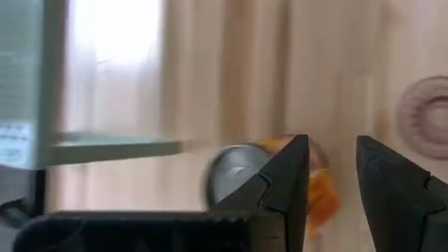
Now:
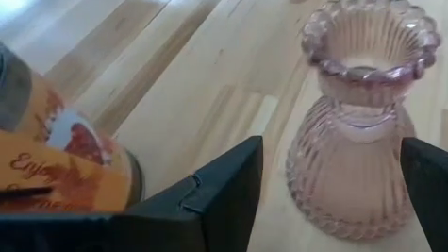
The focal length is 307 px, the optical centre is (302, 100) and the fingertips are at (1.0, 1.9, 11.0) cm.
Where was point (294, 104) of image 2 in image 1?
[387, 78]
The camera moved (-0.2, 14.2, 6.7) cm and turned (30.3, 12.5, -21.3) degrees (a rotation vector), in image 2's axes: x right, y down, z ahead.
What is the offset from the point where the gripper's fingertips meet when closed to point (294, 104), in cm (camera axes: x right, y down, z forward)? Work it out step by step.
Match in image 1: (387, 78)
Lens distortion: small
Without the rotation = (387, 78) rotated by (-30.3, -12.5, 21.3) degrees = (294, 270)
Parallax in y = 270 - 104 = 166 px
Pixels from centre = 270 - 100 = 170 px
Depth = (focal length * move down - pixels from centre * move ahead) / parallax = (307 * 14.2 - 170 * 6.7) / 166 = (4359.4 - 1139) / 166 = 3220.4 / 166 = 19.4 cm
Right of the camera = (x - centre x) * depth / focal length = (294 - 302) * 19.4 / 307 = -0.5 cm
Down from the camera = (y - centre y) * depth / focal length = (104 - 100) * 19.4 / 307 = 0.3 cm
Offset = (right, down, depth) - fingertips = (-0.5, 0.3, 19.4) - (1.0, 1.9, 11.0) = (-1.5, -1.6, 8.4) cm
Between the fingers? no
